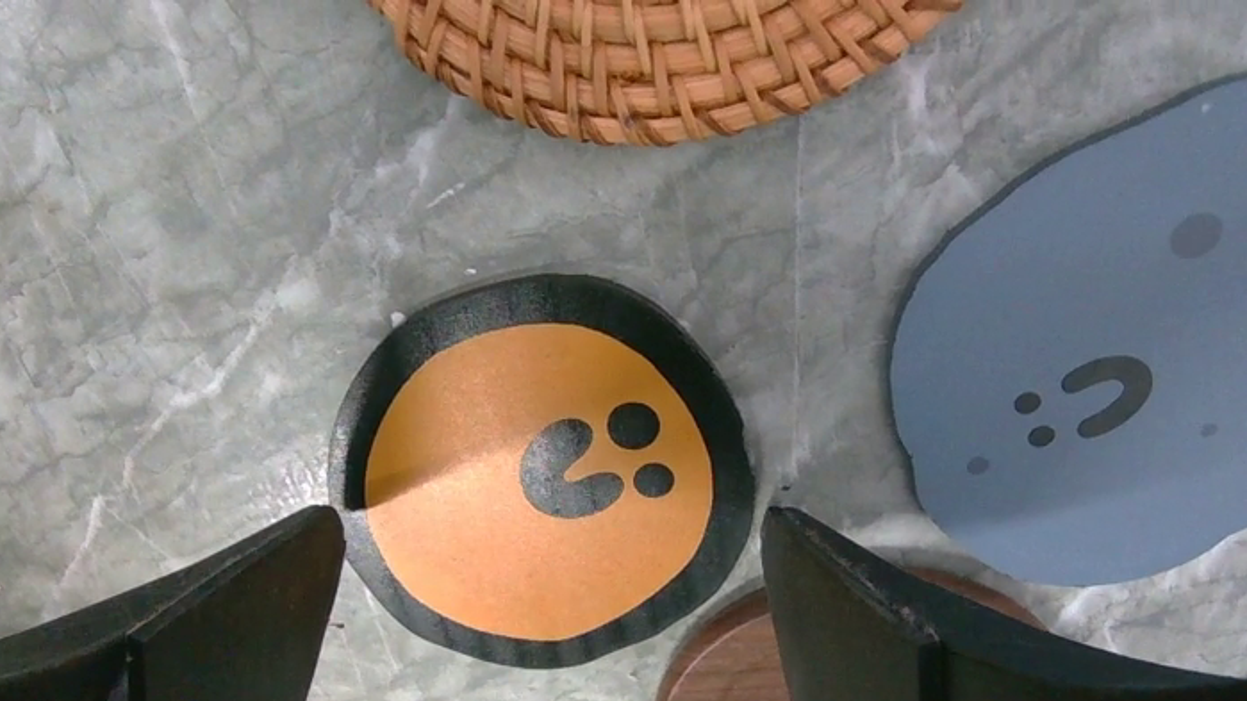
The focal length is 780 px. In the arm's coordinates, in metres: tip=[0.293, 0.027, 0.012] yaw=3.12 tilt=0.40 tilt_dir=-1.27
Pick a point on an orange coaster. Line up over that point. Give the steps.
Orange coaster: at (495, 482)
Where the gripper would land: (554, 506)
Offset right in the picture ≈ -0.011 m
Offset up in the picture ≈ 0.006 m
Picture right, in the arm's axes = (cos(yaw), sin(yaw)) = (cos(3.12), sin(3.12)) = (-1.000, 0.022)
Picture up, in the arm's axes = (-sin(yaw), cos(yaw)) = (-0.022, -1.000)
Move = offset right · picture right + offset up · picture up = -0.011 · (-1.000, 0.022) + 0.006 · (-0.022, -1.000) = (0.011, -0.006) m
Goal = tip + move = (0.293, 0.027) + (0.011, -0.006) = (0.304, 0.021) m
Length of the move = √(0.011² + (-0.006)²) = 0.013 m
Lined up before the move (within 0.02 m)? 0.013 < 0.02, so yes
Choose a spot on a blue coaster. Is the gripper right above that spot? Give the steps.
Blue coaster: at (1128, 357)
Where the gripper would land: (554, 506)
Offset right in the picture ≈ 0.097 m
Offset up in the picture ≈ 0.036 m
Picture right, in the arm's axes = (cos(yaw), sin(yaw)) = (cos(3.12), sin(3.12)) = (-1.000, 0.022)
Picture up, in the arm's axes = (-sin(yaw), cos(yaw)) = (-0.022, -1.000)
Move = offset right · picture right + offset up · picture up = 0.097 · (-1.000, 0.022) + 0.036 · (-0.022, -1.000) = (-0.098, -0.034) m
Goal = tip + move = (0.293, 0.027) + (-0.098, -0.034) = (0.195, -0.007) m
Length of the move = √((-0.098)² + (-0.034)²) = 0.104 m
Lined up (within 0.02 m)? 0.104 ≥ 0.02, so no
